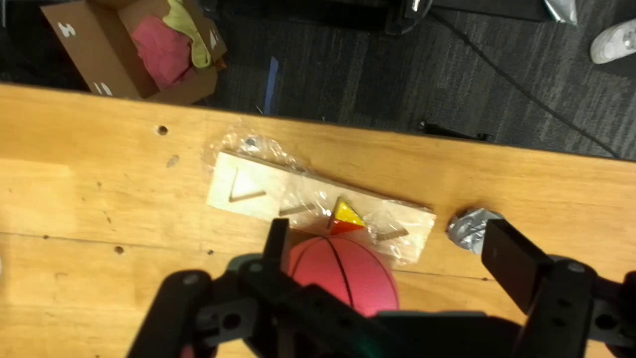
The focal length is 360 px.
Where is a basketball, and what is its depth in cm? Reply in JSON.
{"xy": [332, 262], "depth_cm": 28.4}
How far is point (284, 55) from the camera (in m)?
1.170
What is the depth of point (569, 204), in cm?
37.1
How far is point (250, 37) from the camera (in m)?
1.149
